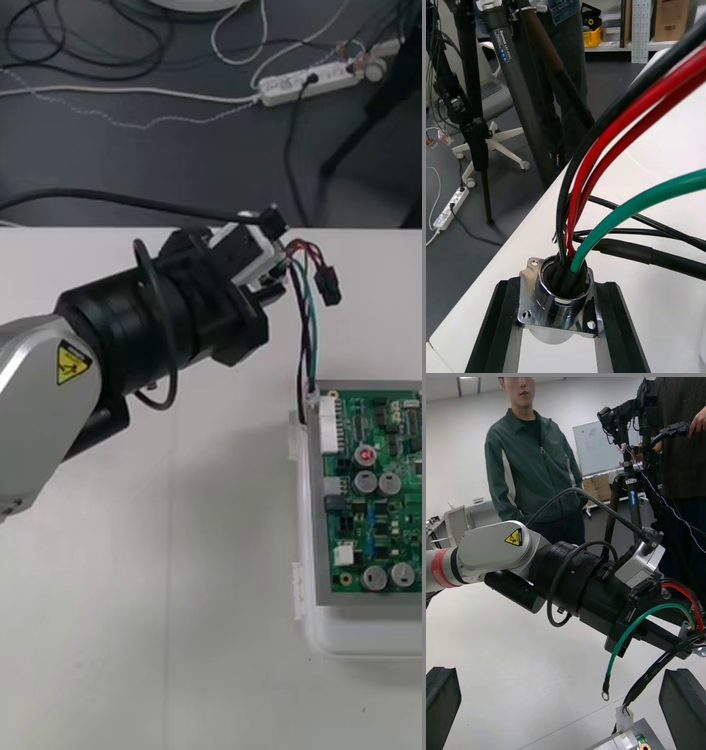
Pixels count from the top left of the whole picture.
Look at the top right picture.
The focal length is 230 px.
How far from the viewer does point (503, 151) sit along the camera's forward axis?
4.995 feet

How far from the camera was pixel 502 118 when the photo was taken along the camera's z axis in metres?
2.021

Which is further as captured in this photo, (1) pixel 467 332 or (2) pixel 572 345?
(1) pixel 467 332

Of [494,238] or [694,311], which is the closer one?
[694,311]

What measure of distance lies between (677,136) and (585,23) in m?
2.542

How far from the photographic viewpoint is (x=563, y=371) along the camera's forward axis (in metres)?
0.218

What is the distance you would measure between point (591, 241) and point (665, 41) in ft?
8.509

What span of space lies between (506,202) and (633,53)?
6.384 ft

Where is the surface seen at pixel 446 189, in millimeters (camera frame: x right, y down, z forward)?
(-811, 28, 1567)

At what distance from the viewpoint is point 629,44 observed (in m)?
2.229

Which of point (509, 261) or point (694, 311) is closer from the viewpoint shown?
point (694, 311)

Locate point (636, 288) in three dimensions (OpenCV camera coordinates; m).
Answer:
(0.082, 0.116, 0.255)

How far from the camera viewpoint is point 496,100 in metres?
1.284

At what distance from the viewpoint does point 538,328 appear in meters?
0.086

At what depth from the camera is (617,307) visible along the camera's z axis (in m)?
0.087

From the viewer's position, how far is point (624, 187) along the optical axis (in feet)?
1.184

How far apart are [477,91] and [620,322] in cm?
61.4
